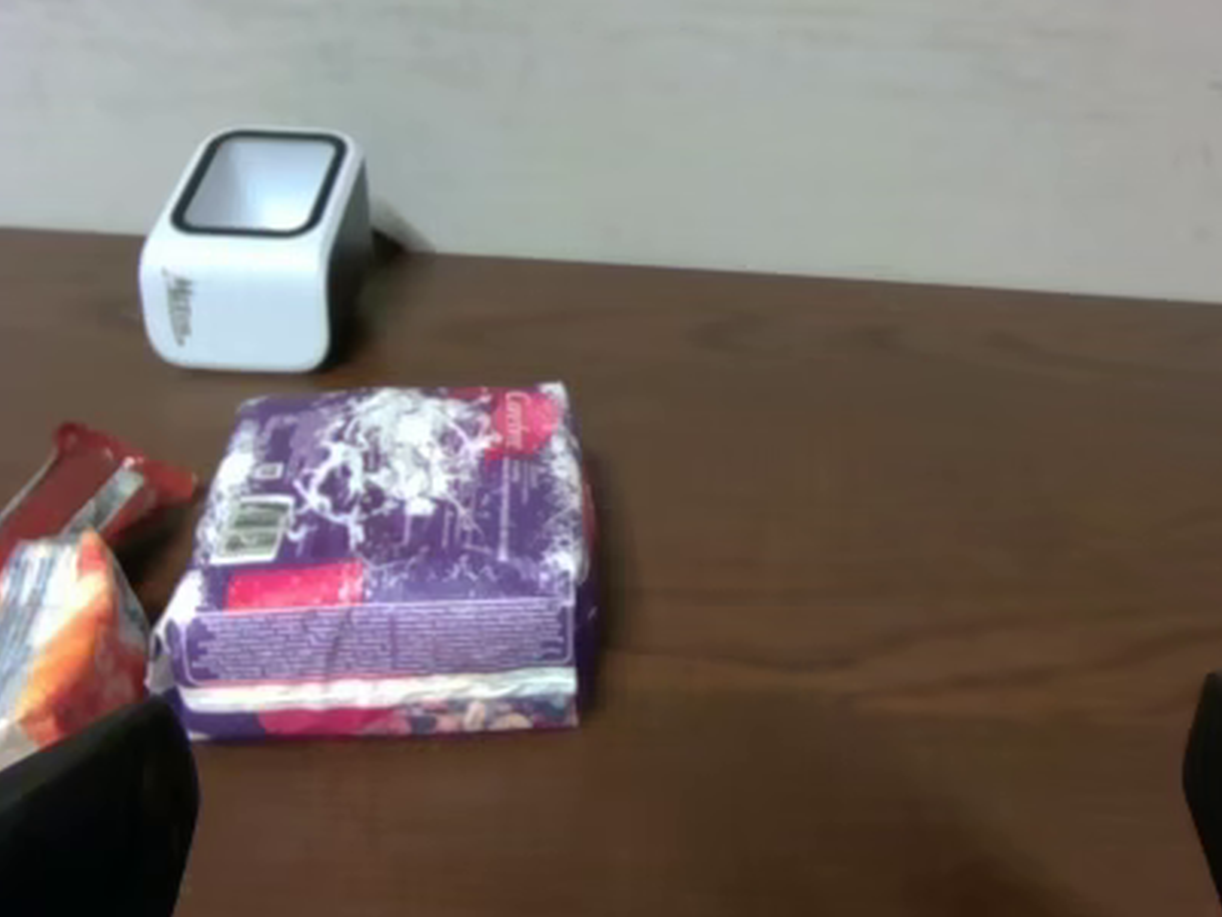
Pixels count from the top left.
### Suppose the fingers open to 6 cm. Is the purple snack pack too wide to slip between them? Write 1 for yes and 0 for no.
1

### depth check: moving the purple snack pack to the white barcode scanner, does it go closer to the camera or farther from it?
farther

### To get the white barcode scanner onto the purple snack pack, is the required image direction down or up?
down

